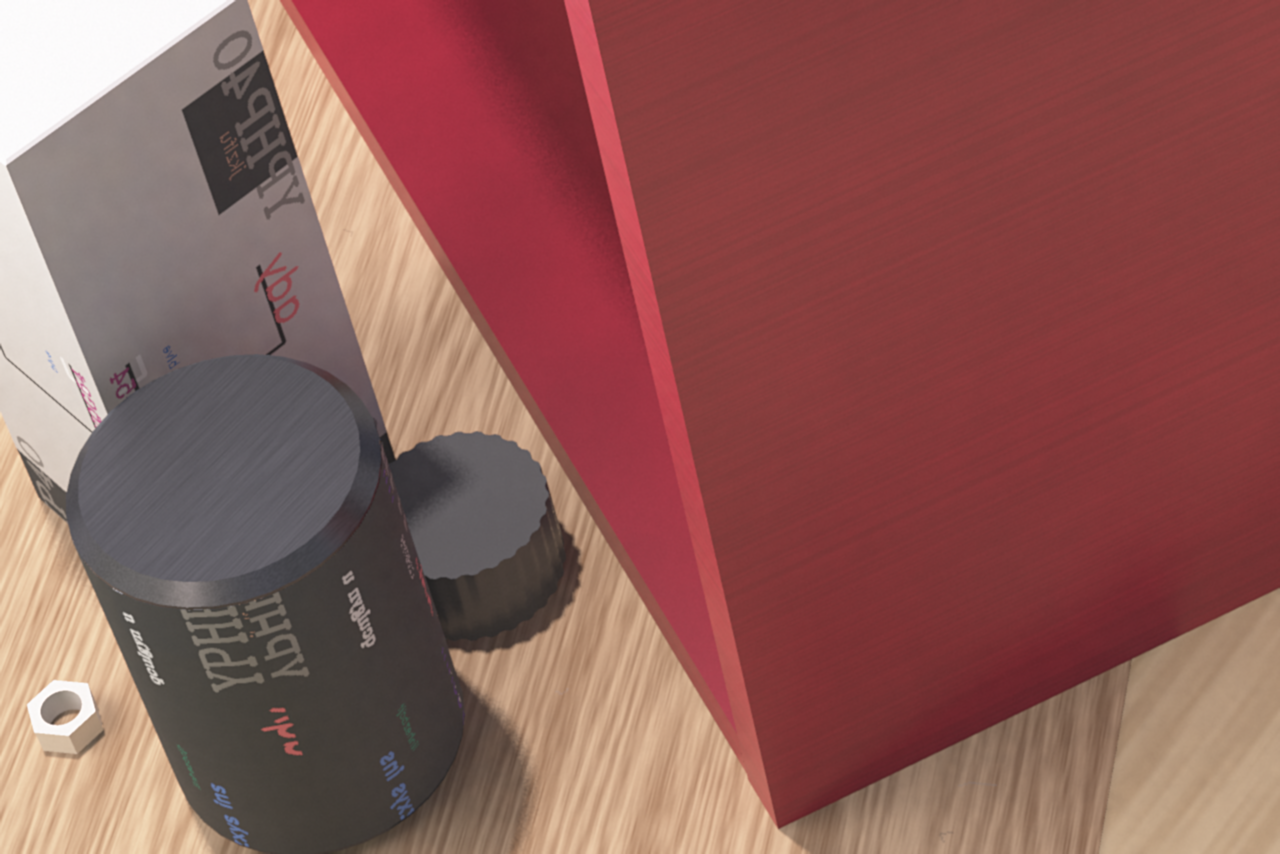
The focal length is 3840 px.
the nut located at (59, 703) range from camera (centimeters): 97.8
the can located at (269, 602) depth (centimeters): 86.0
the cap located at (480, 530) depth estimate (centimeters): 96.3
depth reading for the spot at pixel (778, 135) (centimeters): 75.9
